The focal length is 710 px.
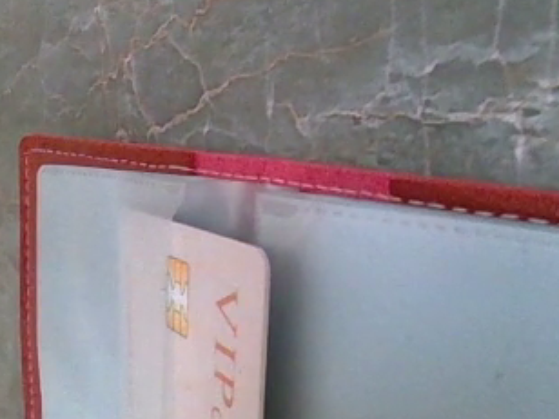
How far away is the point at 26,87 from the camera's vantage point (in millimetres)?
180

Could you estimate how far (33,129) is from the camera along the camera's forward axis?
0.18 metres

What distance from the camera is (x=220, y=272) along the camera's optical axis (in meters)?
0.10

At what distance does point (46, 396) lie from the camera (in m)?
0.15

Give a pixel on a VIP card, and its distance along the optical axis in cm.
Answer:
(209, 399), 10.1 cm

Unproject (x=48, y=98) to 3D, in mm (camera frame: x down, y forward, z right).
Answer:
(-26, 170, -55)

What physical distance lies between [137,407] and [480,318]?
0.228 feet

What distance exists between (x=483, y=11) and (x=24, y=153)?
0.13m

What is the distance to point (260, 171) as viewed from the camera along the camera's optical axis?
10.8 centimetres

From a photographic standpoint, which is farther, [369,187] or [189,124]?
[189,124]

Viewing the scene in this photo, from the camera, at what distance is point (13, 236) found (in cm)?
18.6

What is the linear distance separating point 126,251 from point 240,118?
3.3cm

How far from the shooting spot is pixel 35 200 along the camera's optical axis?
158 mm

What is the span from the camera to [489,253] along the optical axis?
0.08 m

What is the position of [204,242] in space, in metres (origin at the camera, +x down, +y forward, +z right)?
(0.005, 0.103, -0.011)

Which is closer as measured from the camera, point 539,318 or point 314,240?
point 539,318

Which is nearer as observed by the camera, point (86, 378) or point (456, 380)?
point (456, 380)

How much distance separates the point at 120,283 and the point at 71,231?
0.02 m
